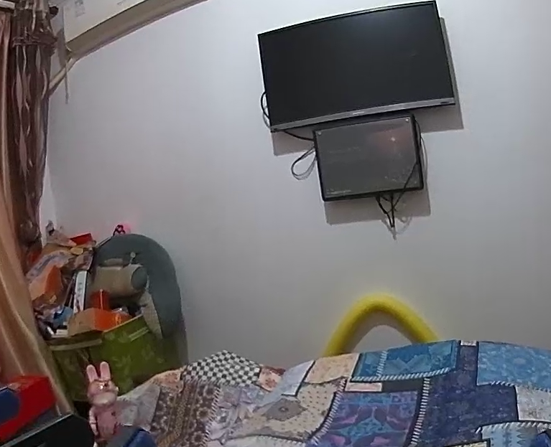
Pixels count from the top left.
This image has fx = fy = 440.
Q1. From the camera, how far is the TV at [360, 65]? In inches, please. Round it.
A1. Depth: 64 inches.

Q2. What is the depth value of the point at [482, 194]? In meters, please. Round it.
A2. 1.57 meters or so.

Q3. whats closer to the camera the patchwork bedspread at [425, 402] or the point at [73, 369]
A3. It looks like the patchwork bedspread at [425, 402] is nearer.

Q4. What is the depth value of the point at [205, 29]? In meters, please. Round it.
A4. Looks like 1.92 meters.

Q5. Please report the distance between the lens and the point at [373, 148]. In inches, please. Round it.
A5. Its depth is about 64 inches.

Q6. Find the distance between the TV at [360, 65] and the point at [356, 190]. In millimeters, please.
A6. The distance is about 494 millimeters.

